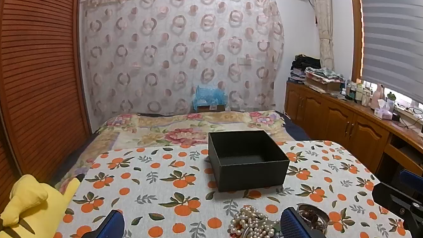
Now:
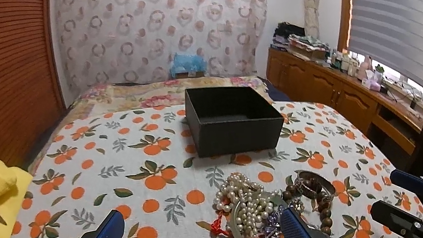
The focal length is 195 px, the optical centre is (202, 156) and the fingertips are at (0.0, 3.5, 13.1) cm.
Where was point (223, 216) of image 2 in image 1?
out of view
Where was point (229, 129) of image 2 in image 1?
[243, 171]
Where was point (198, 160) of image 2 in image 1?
[218, 193]
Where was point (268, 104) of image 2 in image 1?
[278, 147]
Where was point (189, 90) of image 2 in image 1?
[212, 134]
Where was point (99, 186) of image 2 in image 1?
[136, 210]
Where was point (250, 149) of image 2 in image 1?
[261, 185]
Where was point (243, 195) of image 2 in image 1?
[251, 223]
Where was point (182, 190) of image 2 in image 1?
[204, 217]
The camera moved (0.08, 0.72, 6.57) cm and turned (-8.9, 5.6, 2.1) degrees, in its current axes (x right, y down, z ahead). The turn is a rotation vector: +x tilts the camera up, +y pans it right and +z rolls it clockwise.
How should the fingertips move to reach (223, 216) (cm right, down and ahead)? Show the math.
Match in image 1: out of view, so can't triangulate
Depth by eye ≈ 20.4 cm
Right of the camera ≈ 2.2 cm
Down from the camera ≈ 6.6 cm
Offset = (right, down, depth) − fingertips = (2.2, 6.6, 20.4) − (0.0, 3.5, 13.1) = (2.2, 3.1, 7.3) cm
Would closing now pinch that exact spot? no
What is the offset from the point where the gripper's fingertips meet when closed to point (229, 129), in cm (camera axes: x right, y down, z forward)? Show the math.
Match in image 1: (243, 171)
Lens distortion: small
Without the rotation = (243, 171) rotated by (8.9, -5.6, -2.1) degrees = (223, 139)
Shift in y = 139 − 129 = 10 px
Pixels from centre = 139 − 156 = -17 px
Depth = (focal length × move down − pixels from centre × move ahead) ÷ shift = (195 × 0.72 − (-17) × 6.57) ÷ 10 = (140.4 − (-111.69)) ÷ 10 = 252.09 ÷ 10 = 25.2 cm
Right of the camera = (x − centre x) × depth ÷ focal length = (229 − 202) × 25.2 ÷ 195 = 3.5 cm
Down from the camera = (y − centre y) × depth ÷ focal length = (129 − 156) × 25.2 ÷ 195 = -3.5 cm
Offset = (right, down, depth) − fingertips = (3.5, -3.5, 25.2) − (0.0, 3.5, 13.1) = (3.5, -7.0, 12.1) cm
Would closing now pinch that exact spot? no
